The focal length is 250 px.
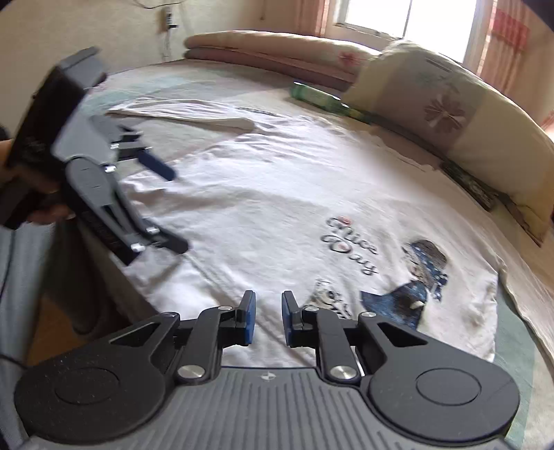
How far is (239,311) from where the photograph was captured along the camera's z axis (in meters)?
0.099

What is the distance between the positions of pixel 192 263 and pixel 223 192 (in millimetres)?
106

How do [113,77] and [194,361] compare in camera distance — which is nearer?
[194,361]

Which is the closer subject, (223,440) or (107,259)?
(223,440)

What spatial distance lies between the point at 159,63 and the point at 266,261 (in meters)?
1.369

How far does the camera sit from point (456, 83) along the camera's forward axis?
0.439 metres

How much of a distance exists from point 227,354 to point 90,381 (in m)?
0.140

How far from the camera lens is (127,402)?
0.043 meters

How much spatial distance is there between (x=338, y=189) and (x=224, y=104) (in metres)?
0.384

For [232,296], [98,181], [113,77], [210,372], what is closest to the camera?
[210,372]

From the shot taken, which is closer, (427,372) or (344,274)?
(427,372)

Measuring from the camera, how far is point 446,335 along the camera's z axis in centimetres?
19.8

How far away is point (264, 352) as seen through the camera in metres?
0.179

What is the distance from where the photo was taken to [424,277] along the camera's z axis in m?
0.249

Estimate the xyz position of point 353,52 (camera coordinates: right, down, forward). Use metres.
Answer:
(0.304, -0.666, 0.714)

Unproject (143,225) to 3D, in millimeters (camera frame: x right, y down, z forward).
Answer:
(-92, -10, 176)

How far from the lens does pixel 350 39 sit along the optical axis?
75.57 inches

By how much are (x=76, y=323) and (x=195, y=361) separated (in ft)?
1.620

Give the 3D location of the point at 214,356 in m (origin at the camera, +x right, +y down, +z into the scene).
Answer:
(-0.015, 0.032, 0.064)

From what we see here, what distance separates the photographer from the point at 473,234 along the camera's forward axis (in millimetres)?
308

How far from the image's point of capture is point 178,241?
0.209 m

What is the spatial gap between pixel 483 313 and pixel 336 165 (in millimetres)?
304

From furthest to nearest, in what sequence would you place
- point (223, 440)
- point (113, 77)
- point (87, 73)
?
point (113, 77) → point (87, 73) → point (223, 440)
